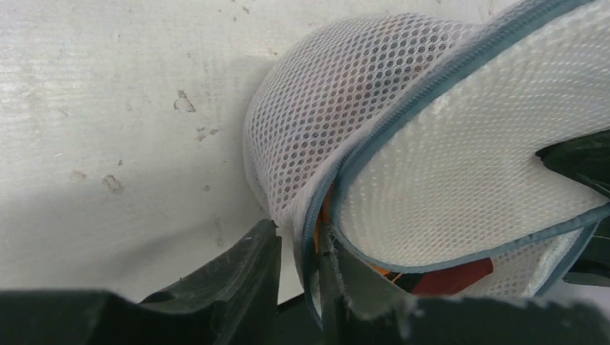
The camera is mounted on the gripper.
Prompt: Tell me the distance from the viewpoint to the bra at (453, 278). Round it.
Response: About 23 centimeters

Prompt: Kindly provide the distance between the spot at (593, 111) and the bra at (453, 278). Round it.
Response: About 13 centimeters

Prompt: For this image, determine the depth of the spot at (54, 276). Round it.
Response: About 18 centimeters

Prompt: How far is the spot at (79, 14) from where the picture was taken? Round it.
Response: About 18 centimeters

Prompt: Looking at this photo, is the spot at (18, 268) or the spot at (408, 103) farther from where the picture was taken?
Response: The spot at (18, 268)

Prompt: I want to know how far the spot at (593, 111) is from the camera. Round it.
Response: About 15 centimeters

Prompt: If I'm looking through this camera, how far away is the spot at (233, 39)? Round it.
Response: About 23 centimeters

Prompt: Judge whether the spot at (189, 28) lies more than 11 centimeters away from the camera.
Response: Yes

